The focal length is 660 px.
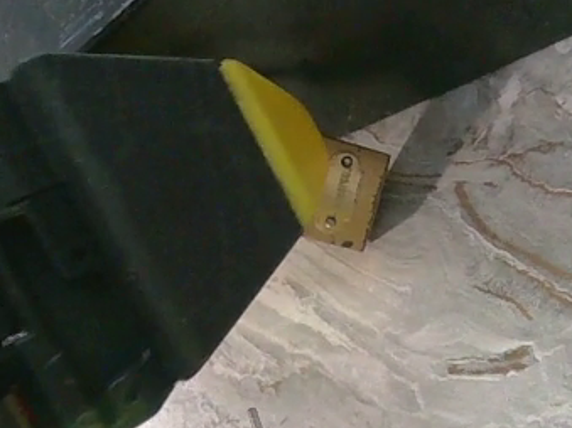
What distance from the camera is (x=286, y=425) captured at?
0.670ft

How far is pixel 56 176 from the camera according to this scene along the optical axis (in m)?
0.11

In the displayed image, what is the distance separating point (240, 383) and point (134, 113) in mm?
135

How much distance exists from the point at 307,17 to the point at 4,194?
83mm

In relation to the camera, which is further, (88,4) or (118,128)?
(88,4)

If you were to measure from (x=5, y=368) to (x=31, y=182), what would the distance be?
3.4 centimetres

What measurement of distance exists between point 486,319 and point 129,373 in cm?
9.2

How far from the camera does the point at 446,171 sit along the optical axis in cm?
18.5

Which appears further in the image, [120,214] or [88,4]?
[88,4]

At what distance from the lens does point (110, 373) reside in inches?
4.53

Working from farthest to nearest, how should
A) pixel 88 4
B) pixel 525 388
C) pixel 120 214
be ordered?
1. pixel 88 4
2. pixel 525 388
3. pixel 120 214

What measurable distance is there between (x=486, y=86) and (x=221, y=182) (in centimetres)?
9.5

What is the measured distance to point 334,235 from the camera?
0.19 metres

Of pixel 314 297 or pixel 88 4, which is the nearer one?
pixel 88 4

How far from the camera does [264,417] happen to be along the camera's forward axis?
0.700ft

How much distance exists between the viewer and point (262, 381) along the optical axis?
0.22 meters

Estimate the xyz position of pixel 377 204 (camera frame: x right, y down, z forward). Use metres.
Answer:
(0.026, -0.002, 0.192)

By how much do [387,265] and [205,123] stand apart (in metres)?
0.09

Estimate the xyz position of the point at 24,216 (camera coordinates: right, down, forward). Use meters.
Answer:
(-0.044, 0.001, 0.111)

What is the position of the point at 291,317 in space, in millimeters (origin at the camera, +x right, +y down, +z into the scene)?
(2, 34, 216)

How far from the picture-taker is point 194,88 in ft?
0.40

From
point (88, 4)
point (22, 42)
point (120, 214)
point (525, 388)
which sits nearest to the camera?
point (120, 214)

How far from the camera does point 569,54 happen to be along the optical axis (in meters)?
0.17
